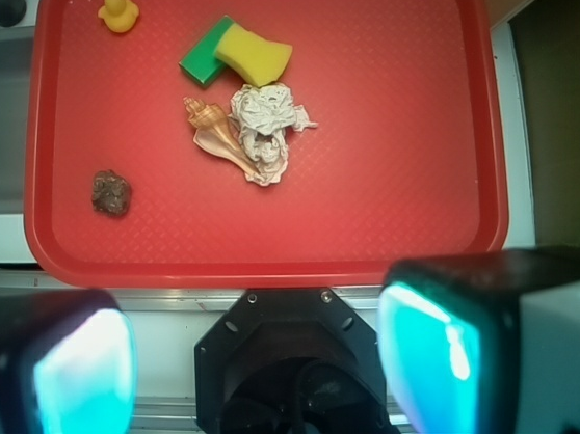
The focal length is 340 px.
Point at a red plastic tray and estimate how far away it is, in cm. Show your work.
Pixel: (380, 216)
Edge pixels: (28, 122), (499, 111)
Size in pixels = √((499 − 28)² + (122 − 111)²) = 471 px
True size ≈ 40.5 cm
Depth = focal length × true size ÷ size in pixels = 340 × 40.5 ÷ 471 = 29.2 cm
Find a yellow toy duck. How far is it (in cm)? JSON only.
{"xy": [116, 10], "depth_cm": 28.9}
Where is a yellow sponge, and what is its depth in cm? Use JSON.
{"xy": [253, 53], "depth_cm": 27.3}
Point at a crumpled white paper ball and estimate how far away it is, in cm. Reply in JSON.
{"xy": [269, 116], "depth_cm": 26.3}
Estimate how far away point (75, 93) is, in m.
0.299
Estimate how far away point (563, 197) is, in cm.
26.6
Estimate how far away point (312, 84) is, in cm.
30.0
